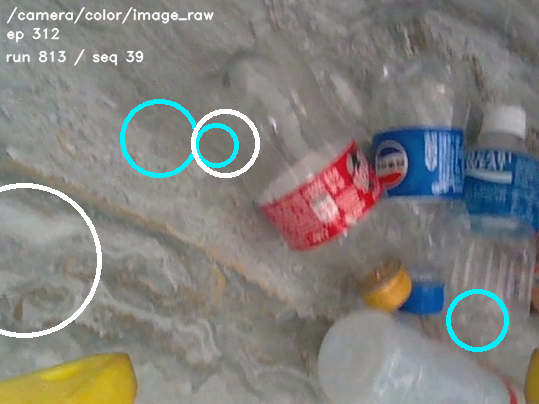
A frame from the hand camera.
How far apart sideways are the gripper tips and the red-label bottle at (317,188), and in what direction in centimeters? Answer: Roughly 0.5 centimeters to the left for the red-label bottle at (317,188).
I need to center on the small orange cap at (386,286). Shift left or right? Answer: Right!
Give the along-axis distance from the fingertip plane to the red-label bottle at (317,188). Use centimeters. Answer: 13.0 centimeters more.
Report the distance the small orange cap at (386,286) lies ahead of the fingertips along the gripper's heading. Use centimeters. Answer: 14.0 centimeters or so.
